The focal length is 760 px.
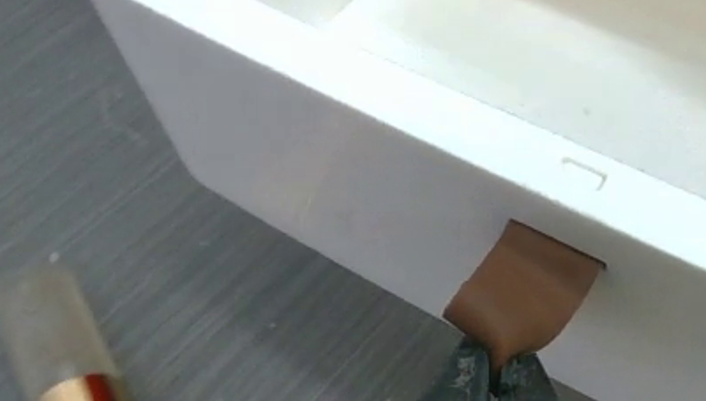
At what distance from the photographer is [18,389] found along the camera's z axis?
382 mm

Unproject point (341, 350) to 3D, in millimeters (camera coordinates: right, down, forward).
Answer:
(-4, 72, 367)

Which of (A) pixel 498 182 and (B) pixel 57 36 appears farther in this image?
(B) pixel 57 36

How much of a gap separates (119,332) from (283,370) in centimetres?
8.4

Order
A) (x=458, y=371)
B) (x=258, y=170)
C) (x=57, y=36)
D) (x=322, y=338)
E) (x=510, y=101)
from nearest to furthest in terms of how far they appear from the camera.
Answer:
(x=458, y=371)
(x=258, y=170)
(x=510, y=101)
(x=322, y=338)
(x=57, y=36)

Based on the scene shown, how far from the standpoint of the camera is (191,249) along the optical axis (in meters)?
0.414

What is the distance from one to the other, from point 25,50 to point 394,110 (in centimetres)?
43.5

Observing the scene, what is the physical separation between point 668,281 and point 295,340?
0.888 feet

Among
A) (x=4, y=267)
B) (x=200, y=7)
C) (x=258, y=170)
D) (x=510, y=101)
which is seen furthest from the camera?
(x=4, y=267)

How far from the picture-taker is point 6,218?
1.456 feet

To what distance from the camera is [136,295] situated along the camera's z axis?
403mm

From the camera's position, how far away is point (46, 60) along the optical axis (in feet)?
1.681

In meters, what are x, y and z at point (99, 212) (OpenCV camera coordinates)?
(-0.130, 0.008, 0.437)

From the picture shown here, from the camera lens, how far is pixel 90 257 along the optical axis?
420 millimetres

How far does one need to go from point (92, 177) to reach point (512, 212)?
0.358m

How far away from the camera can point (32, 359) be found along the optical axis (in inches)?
14.29

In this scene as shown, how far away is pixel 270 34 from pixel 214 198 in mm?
281

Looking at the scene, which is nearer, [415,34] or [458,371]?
[458,371]

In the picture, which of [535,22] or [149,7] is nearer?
[149,7]

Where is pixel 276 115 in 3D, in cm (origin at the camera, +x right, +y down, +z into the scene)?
(-1.5, -1.7, 16.7)

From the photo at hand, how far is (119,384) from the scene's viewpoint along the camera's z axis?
359 millimetres

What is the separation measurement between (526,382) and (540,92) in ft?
0.444

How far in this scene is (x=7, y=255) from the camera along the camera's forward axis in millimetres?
429
